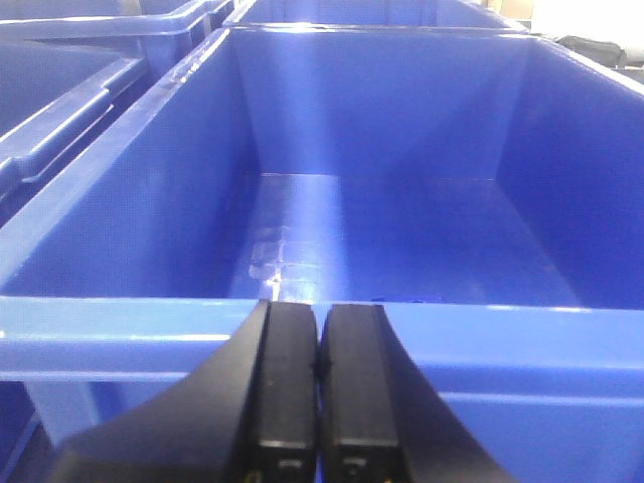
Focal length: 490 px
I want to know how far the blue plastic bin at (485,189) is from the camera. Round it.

Approx. 58 centimetres.

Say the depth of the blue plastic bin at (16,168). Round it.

Approx. 24 centimetres.

